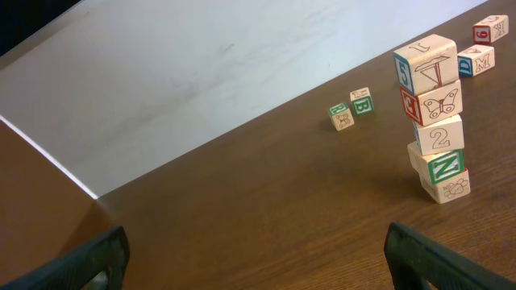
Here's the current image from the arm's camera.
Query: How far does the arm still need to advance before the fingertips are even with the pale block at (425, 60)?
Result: 11.9 cm
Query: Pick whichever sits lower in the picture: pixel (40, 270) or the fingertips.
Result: pixel (40, 270)
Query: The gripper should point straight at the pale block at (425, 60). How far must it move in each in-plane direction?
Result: right: 11.8 cm, up: 4.6 cm
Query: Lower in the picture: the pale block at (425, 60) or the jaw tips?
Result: the jaw tips
